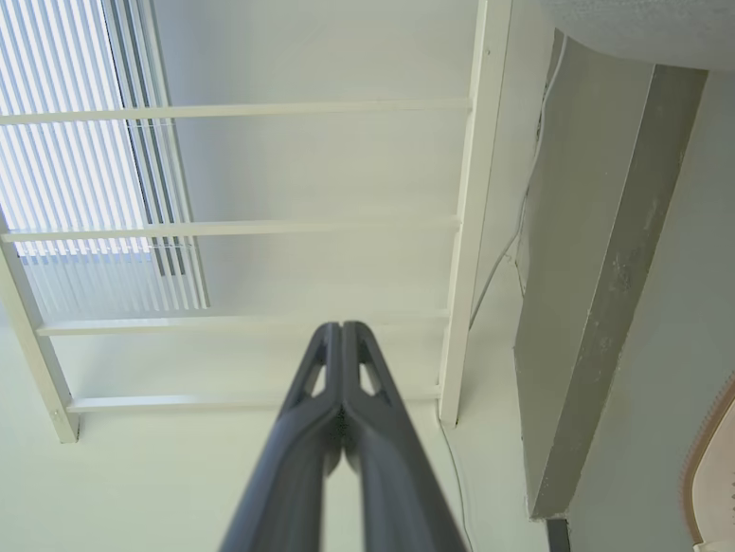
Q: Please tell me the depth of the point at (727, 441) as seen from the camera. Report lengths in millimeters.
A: Its depth is about 459 millimeters.
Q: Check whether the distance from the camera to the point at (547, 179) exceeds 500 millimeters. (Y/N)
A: Y
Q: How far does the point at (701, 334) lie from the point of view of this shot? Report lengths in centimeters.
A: Estimated at 64.3 centimeters.
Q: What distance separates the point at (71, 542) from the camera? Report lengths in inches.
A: Depth: 35.4 inches.
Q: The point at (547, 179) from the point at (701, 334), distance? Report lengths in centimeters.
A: It comes to 40.5 centimeters.
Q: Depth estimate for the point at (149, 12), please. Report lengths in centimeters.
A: Close to 75.6 centimeters.
